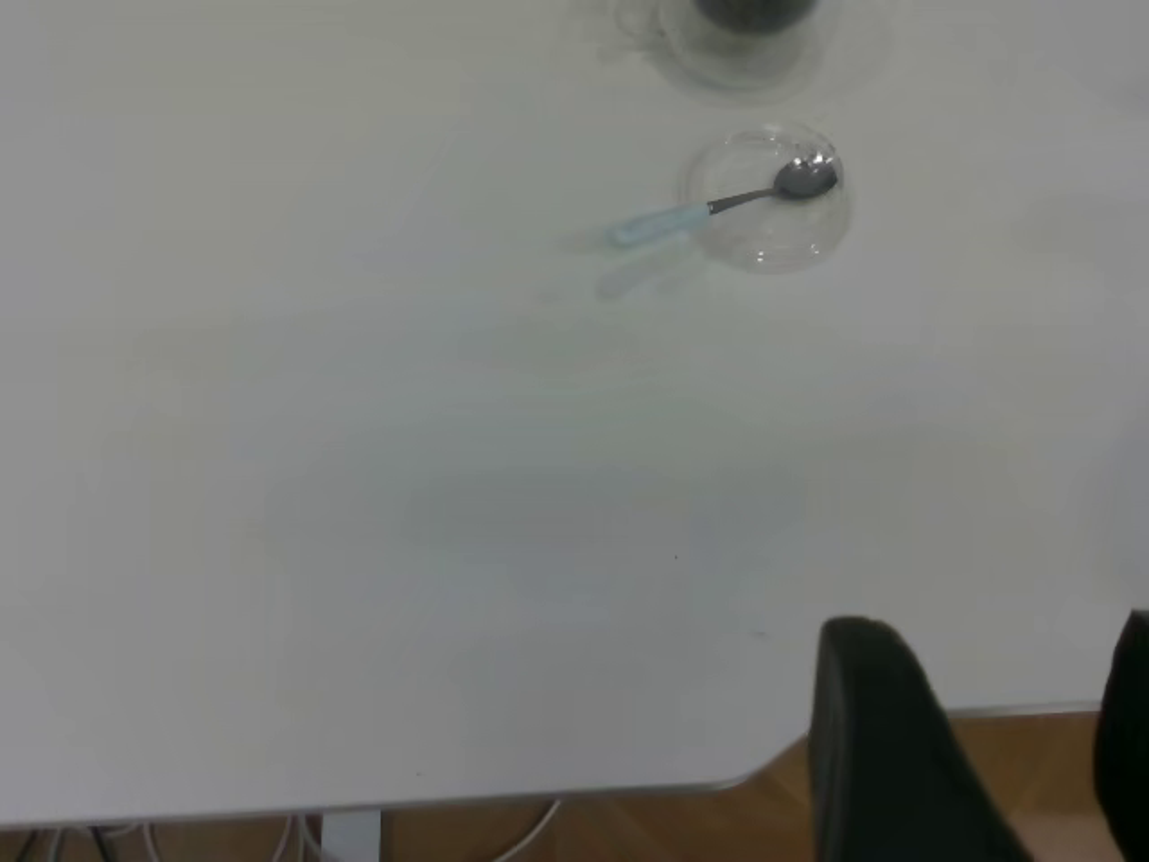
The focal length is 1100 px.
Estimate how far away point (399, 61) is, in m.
0.60
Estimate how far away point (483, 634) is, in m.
0.47
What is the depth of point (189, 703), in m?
0.45
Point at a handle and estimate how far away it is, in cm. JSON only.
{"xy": [643, 228], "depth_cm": 55.3}
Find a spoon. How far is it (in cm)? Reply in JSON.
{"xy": [803, 178], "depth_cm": 56.3}
